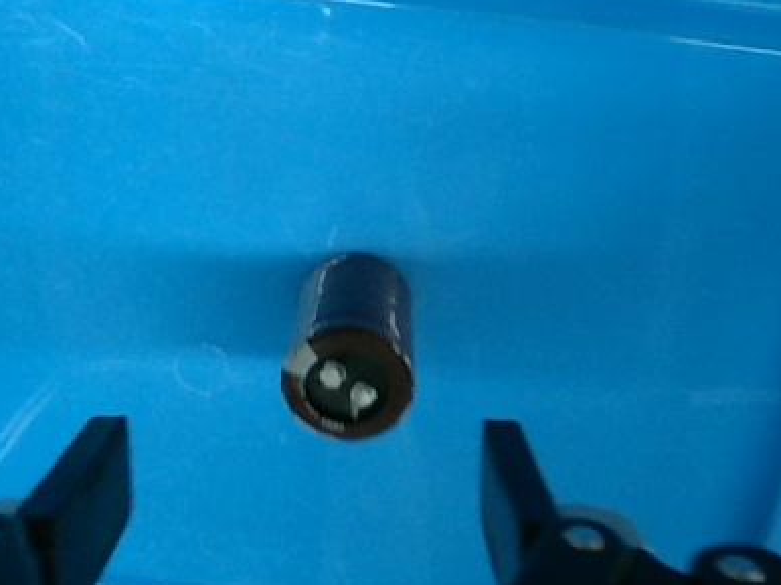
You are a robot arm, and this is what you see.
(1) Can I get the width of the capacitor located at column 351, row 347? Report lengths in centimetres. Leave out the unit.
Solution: 2.6
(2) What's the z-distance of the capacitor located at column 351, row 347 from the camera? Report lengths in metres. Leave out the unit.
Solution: 0.171
